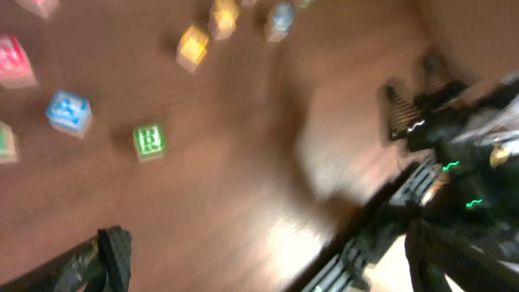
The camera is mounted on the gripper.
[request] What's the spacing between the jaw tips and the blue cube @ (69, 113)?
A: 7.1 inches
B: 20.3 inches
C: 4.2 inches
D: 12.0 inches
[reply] D
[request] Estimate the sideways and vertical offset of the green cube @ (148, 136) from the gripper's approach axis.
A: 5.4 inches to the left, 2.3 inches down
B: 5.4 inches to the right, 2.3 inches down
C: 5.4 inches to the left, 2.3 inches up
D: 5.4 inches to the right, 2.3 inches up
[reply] A
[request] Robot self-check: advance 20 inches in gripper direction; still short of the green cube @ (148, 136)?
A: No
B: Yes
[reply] A
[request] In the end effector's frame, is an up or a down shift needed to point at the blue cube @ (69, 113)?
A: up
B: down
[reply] B
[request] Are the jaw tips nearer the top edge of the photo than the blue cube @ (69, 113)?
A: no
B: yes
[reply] A
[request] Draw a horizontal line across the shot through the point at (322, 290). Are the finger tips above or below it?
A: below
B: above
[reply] B
